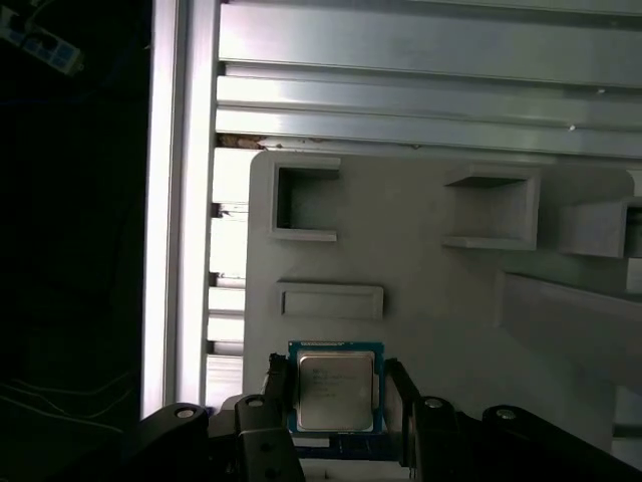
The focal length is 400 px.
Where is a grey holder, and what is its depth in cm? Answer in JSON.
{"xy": [496, 196], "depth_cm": 21.3}
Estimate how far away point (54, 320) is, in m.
1.075
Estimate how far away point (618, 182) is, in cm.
22.4
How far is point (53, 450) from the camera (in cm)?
110.5
